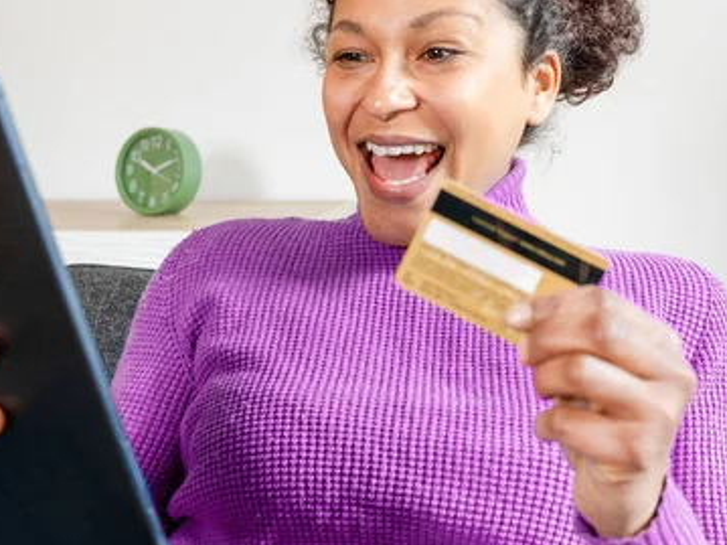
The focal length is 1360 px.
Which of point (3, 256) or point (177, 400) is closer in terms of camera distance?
point (3, 256)

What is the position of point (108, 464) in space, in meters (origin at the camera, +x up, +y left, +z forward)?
(-0.11, 0.14, 0.77)

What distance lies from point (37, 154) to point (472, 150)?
4.23 feet

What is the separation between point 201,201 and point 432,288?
1.47 metres

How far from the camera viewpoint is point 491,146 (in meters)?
1.20

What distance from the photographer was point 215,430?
1.17 m

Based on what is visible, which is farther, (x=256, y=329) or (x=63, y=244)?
(x=63, y=244)

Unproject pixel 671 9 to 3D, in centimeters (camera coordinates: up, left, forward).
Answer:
(41, -48, 211)

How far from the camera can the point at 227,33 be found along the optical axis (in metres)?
2.23

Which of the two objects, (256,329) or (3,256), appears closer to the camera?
(3,256)

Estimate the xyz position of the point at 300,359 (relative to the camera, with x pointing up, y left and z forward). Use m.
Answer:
(-0.08, 0.05, 1.18)

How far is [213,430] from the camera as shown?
1.17 meters

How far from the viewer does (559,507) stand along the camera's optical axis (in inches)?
43.2

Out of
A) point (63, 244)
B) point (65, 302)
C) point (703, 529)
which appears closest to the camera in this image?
point (65, 302)

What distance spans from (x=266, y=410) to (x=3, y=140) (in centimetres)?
49

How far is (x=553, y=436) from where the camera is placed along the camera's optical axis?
815mm

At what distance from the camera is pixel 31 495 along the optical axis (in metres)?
0.82

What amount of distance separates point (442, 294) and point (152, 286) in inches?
21.7

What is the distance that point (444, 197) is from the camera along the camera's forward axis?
31.2 inches

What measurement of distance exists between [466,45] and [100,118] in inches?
48.0

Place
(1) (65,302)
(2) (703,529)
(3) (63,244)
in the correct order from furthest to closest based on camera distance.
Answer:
(3) (63,244), (2) (703,529), (1) (65,302)

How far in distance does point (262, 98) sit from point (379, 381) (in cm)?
115

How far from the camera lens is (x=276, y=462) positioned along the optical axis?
113cm
